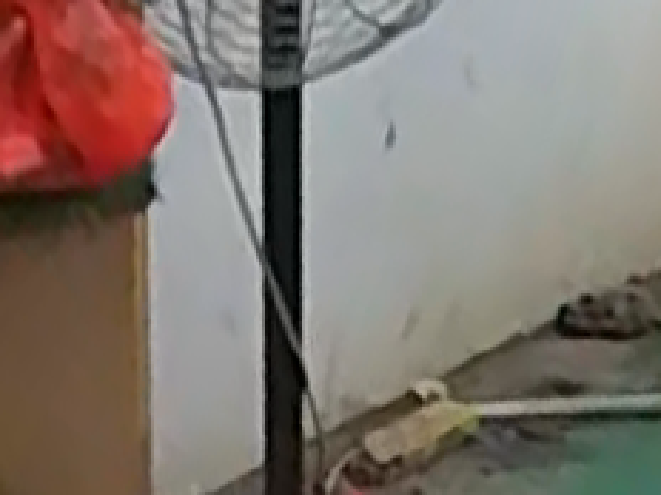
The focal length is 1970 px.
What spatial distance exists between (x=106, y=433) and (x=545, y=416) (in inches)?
39.47

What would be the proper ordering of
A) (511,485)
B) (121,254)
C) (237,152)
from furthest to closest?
1. (511,485)
2. (237,152)
3. (121,254)

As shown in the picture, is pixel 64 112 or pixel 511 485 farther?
pixel 511 485

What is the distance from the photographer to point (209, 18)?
1.64 meters

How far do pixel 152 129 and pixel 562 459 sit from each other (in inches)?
41.32

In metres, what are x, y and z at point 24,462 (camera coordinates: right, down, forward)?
(-0.262, 0.186, 1.735)

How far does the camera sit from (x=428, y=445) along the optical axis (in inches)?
98.19

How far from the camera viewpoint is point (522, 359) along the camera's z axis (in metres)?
2.96

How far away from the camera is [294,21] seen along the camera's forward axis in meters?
1.72

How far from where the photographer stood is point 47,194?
4.636 ft

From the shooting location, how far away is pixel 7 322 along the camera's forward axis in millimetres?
1678

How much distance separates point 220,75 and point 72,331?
251 millimetres

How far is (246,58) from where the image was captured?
5.603 feet

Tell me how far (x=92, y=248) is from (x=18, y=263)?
0.232ft

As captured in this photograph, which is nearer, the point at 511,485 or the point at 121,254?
the point at 121,254

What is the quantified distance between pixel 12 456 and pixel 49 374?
0.308 ft

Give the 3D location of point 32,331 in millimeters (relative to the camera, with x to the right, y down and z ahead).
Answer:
(-245, 70, 1670)

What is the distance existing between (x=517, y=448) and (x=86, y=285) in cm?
96.3

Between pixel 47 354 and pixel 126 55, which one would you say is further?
pixel 47 354

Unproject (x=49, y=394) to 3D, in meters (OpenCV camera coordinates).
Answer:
(-0.235, 0.124, 1.695)

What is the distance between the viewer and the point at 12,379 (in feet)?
5.59

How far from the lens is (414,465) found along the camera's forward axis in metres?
2.46

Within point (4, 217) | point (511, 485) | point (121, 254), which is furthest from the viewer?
point (511, 485)
